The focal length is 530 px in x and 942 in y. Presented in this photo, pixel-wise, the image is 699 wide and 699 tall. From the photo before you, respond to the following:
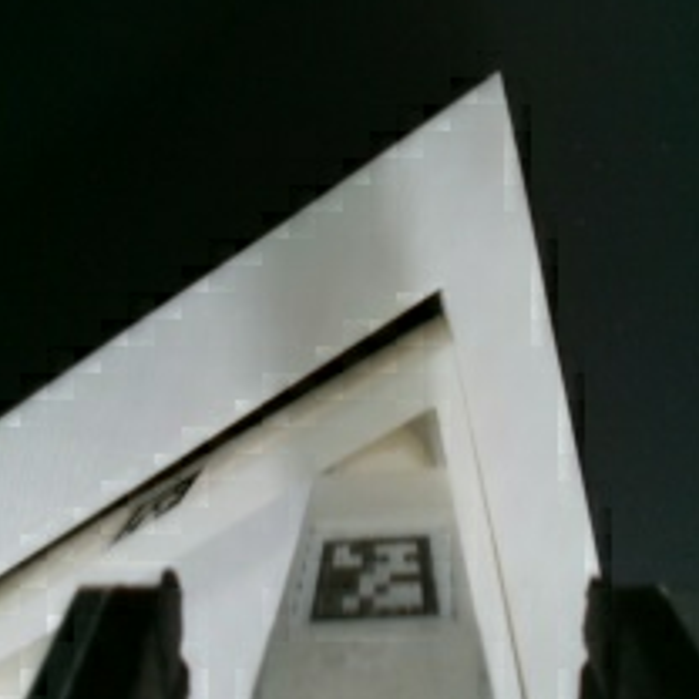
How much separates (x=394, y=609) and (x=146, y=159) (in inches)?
4.19

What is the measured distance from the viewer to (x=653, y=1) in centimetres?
13.3

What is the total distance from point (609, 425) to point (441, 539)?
7.4 centimetres

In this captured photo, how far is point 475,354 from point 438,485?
0.020m

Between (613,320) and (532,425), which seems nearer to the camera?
(532,425)

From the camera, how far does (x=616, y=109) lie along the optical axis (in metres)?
0.136

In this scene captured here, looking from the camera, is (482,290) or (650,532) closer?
(482,290)

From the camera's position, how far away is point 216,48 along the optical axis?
0.144 m

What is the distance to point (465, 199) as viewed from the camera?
0.115m

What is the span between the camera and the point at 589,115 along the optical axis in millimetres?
137

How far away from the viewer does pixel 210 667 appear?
0.157m

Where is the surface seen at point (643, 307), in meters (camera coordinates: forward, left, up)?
(0.139, -0.077, 0.006)

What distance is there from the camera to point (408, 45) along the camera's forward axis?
0.456 ft

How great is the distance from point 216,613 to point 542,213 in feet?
0.363

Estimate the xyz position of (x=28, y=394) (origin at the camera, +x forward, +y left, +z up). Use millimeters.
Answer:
(156, 94, -7)

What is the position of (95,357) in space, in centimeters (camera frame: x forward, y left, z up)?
(12.5, 6.0, -0.1)

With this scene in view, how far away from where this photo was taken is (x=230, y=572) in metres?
0.154

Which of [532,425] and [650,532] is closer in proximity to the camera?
[532,425]

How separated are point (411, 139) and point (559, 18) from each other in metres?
0.050

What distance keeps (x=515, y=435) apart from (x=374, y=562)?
0.045 m

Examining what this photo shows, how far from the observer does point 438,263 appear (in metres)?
0.116
